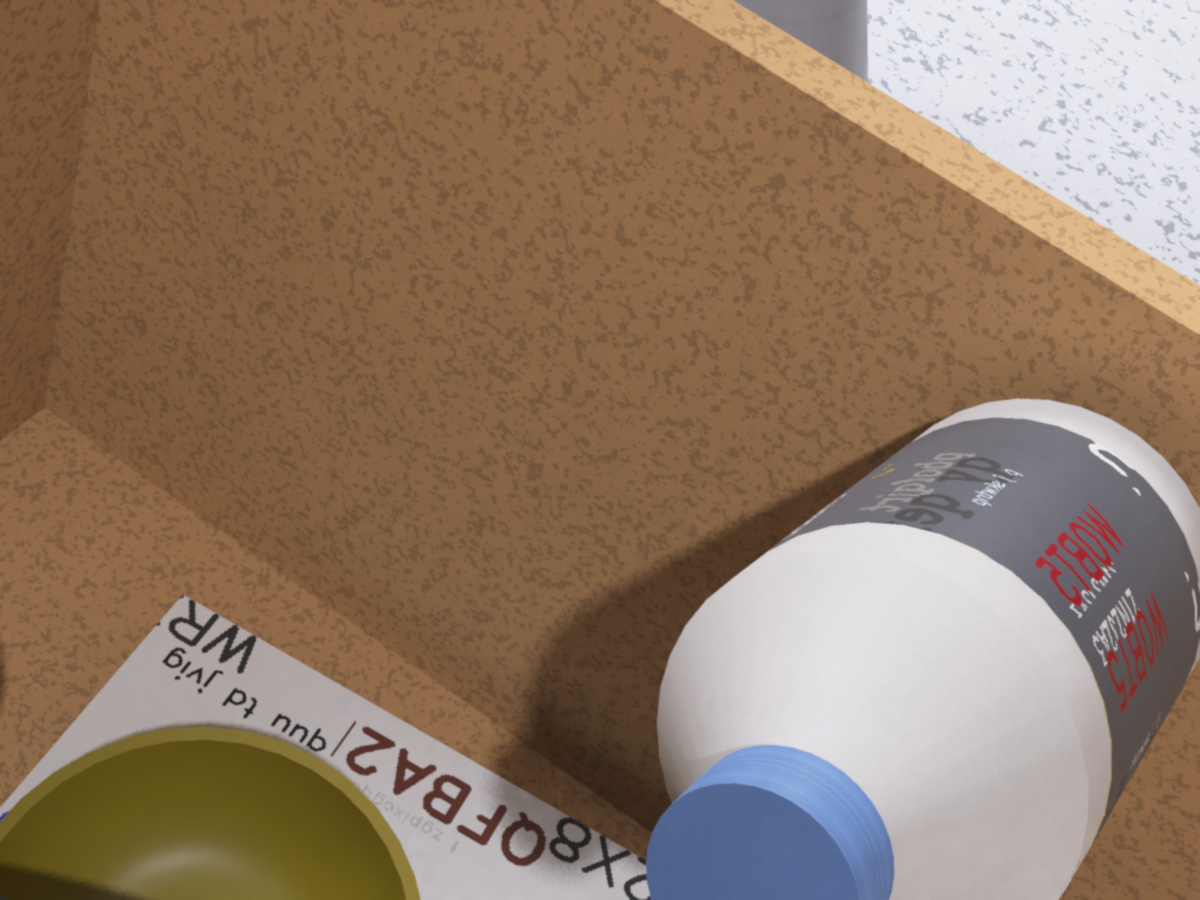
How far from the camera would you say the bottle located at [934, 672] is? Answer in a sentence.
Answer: From where the picture was taken, the bottle located at [934, 672] is about 26.8 centimeters away.
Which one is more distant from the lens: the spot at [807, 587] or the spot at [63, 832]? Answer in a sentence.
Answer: When the spot at [807, 587] and the spot at [63, 832] are compared by camera distance, the farther is the spot at [63, 832].
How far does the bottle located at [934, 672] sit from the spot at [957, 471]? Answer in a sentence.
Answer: distance from the spot at [957, 471] to the bottle located at [934, 672] is roughly 5.7 centimeters
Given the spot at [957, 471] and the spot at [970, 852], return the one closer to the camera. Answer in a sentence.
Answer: Depth-wise, of the spot at [957, 471] and the spot at [970, 852], the nearer is the spot at [970, 852].
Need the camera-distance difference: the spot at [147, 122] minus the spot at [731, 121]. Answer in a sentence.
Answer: Subtracting the depth of the spot at [731, 121] from that of the spot at [147, 122] gives 8.3 centimeters.
